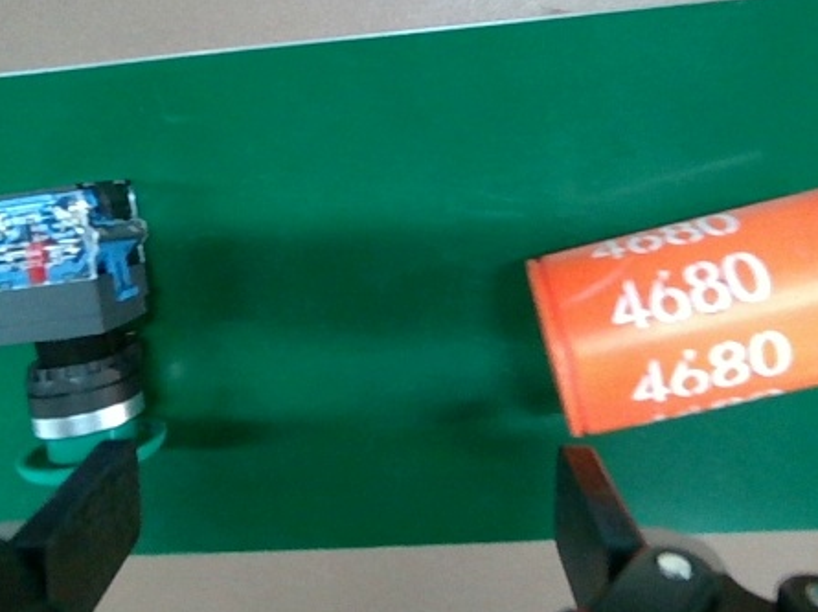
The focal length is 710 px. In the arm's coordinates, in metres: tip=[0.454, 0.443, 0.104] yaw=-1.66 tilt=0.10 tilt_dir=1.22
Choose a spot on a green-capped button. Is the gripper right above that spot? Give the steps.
Green-capped button: pixel (57, 302)
Where the gripper would land: (374, 401)
Gap right in the picture ≈ -0.078 m
Gap up in the picture ≈ 0.034 m
Picture right, in the arm's axes = (cos(yaw), sin(yaw)) = (cos(-1.66), sin(-1.66)) = (-0.089, -0.996)
Picture up, in the arm's axes = (-sin(yaw), cos(yaw)) = (0.996, -0.089)
Move = gap right × picture right + gap up × picture up = -0.078 × (-0.089, -0.996) + 0.034 × (0.996, -0.089) = (0.041, 0.075) m
Goal = tip + move = (0.454, 0.443) + (0.041, 0.075) = (0.495, 0.518) m
Distance to move = √(0.041² + 0.075²) = 0.085 m
Lined up (within 0.02 m)? 0.085 ≥ 0.02, so no
